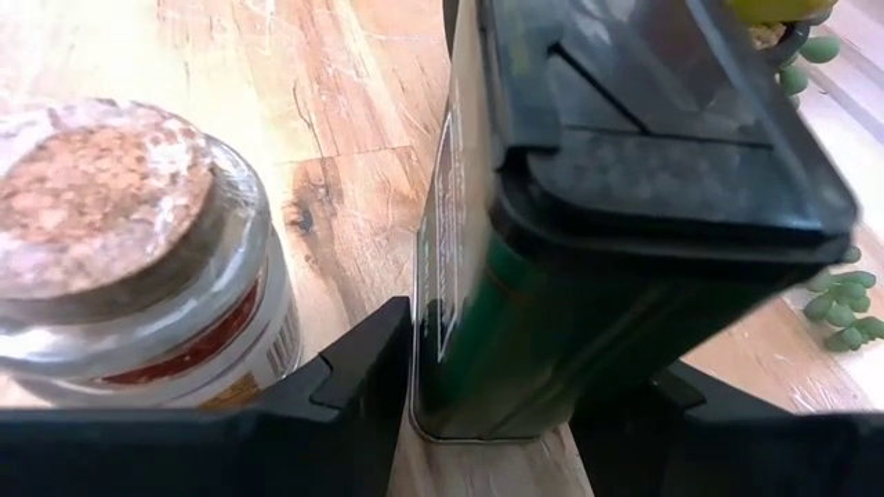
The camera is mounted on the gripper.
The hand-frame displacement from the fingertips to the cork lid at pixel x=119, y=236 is five centimetres left, four centimetres up and five centimetres back.
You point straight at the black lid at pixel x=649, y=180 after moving one centimetre right and five centimetres up.
